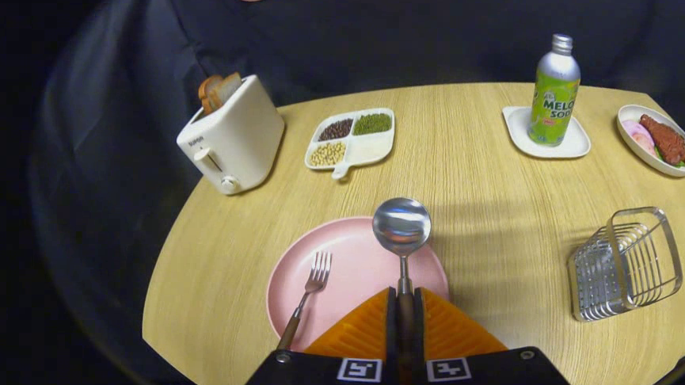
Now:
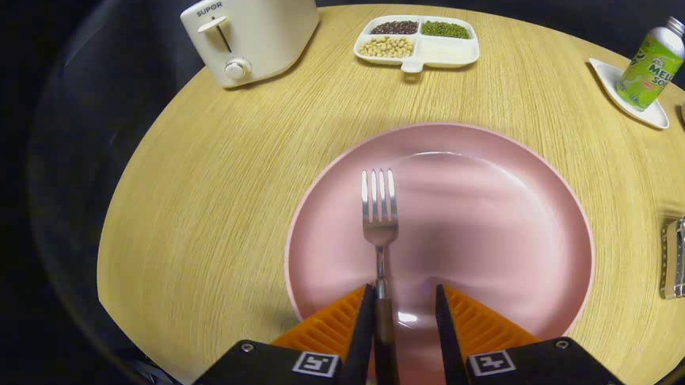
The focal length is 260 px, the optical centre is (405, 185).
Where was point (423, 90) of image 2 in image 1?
[350, 188]
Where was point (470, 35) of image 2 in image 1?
[390, 125]
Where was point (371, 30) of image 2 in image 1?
[318, 136]
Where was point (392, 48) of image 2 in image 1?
[331, 154]
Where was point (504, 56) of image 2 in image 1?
[419, 136]
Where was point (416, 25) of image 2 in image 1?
[351, 124]
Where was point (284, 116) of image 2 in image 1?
[266, 217]
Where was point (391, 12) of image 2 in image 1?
[335, 111]
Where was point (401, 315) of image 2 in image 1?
hidden
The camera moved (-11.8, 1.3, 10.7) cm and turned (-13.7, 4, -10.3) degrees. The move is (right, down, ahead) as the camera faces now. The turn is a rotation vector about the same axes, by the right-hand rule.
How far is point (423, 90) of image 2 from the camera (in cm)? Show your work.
In image 1: (350, 188)
Lens distortion: too large to triangulate
Depth ≈ 25.9 cm
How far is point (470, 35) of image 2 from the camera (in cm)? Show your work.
In image 1: (390, 125)
Lens distortion: too large to triangulate
Depth ≈ 30.3 cm
